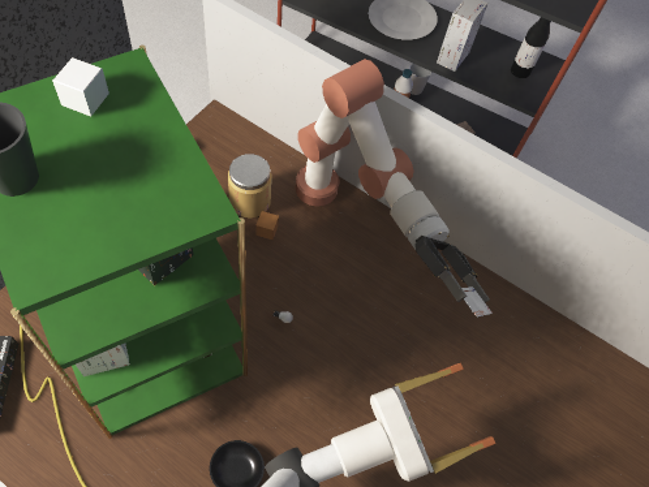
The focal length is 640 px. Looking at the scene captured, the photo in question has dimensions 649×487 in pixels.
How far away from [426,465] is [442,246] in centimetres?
39.1

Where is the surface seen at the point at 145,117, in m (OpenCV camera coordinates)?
(-0.214, -0.150, 0.758)

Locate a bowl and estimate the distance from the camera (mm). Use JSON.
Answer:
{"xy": [236, 468], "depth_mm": 1013}

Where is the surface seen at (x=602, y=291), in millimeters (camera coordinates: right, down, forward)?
(466, 82, 1125)

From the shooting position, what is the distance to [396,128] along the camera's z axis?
3.771 ft

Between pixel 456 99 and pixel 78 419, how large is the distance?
1.783 meters

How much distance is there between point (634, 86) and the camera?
249.2cm

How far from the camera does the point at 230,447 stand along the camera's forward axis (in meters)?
1.019

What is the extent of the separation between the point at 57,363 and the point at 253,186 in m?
0.550

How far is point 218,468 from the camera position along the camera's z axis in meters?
1.006

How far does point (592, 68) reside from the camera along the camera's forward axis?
8.282 ft

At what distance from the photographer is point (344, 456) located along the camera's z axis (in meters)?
0.871

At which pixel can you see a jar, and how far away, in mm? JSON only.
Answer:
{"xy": [249, 185], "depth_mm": 1186}

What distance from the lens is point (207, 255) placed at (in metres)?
0.847

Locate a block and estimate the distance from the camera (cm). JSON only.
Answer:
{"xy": [267, 225], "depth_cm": 122.7}

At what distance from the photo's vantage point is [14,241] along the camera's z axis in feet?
2.144

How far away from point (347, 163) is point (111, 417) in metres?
0.661
